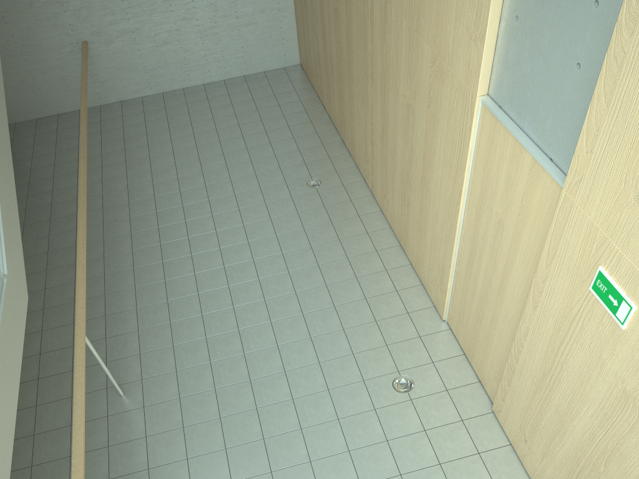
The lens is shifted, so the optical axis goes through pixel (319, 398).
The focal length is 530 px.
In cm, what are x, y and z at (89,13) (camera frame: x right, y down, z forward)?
(-314, -526, 724)

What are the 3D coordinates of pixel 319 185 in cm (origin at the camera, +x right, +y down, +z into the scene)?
(0, -259, 645)

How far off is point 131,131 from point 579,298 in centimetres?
709

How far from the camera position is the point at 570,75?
8.44 ft

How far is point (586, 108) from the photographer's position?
252 centimetres

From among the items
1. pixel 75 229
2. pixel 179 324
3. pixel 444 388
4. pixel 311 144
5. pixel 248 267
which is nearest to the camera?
pixel 444 388

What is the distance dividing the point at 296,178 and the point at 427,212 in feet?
8.22

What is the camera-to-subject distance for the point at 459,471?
4.09 m

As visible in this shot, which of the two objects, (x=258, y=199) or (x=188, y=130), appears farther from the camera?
(x=188, y=130)

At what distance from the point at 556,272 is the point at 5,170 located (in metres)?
3.74

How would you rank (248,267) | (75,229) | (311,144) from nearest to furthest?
1. (248,267)
2. (75,229)
3. (311,144)

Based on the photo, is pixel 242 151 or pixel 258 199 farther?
pixel 242 151

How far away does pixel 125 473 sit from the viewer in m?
4.33

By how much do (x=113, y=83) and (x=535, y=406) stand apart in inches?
312

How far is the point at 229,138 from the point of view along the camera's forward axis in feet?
23.8

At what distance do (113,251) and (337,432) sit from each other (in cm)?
356

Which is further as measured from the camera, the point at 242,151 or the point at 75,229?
the point at 242,151

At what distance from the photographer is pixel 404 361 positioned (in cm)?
476

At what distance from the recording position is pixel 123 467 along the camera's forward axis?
14.3 ft

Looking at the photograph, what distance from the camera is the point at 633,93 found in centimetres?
214

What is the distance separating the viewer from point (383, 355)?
190 inches

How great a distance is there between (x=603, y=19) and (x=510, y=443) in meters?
2.78

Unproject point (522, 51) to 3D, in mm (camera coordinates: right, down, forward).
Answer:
(1107, -1891, 2890)
